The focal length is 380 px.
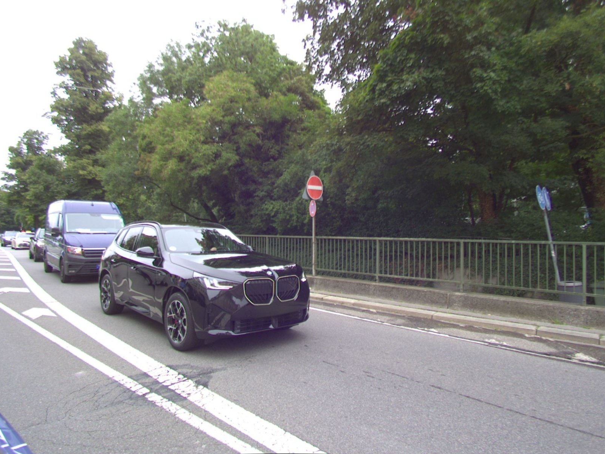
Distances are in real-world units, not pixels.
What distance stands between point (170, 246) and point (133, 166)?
22.2m

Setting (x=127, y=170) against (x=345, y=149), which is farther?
(x=127, y=170)

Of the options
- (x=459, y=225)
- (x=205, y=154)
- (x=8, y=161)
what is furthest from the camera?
(x=8, y=161)

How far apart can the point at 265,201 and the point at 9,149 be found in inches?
2078

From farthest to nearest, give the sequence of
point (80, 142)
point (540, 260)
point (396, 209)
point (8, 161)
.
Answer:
point (8, 161)
point (80, 142)
point (396, 209)
point (540, 260)

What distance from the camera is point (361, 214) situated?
1611cm

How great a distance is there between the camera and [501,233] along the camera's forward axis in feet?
41.0

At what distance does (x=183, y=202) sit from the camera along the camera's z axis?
24578 mm

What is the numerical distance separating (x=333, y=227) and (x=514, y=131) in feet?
24.8

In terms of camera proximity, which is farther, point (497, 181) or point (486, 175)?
point (497, 181)

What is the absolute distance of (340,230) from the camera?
16738 mm

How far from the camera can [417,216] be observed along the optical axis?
15058 millimetres

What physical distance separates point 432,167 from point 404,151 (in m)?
2.36

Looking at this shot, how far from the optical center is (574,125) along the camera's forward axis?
12826 millimetres

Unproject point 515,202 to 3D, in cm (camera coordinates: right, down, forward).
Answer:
(906, -102, 1642)

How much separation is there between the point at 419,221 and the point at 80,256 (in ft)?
37.6

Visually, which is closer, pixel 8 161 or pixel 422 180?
pixel 422 180

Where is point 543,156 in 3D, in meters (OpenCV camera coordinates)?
(8.39, -2.38, 13.49)

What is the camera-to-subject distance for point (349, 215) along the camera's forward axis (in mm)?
15991

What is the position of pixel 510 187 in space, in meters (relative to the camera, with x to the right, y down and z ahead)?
(7.51, -1.39, 13.93)

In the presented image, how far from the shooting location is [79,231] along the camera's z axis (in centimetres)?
1140

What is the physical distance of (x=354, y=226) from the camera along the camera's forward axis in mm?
16290

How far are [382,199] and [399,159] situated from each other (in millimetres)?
1960
